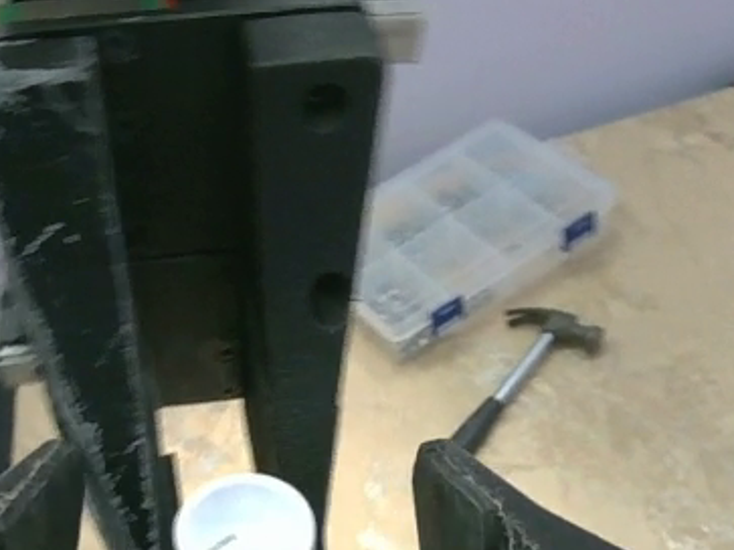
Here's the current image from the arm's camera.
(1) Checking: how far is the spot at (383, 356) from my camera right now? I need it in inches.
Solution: 25.2 inches.
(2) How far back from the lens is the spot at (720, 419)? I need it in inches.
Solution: 22.1 inches.
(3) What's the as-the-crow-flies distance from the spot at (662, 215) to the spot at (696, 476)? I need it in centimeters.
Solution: 23.0 centimeters.
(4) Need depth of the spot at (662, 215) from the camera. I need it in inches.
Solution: 27.4 inches.
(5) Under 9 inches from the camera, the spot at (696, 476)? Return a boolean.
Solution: False
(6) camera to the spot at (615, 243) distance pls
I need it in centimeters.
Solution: 68.4 centimeters.
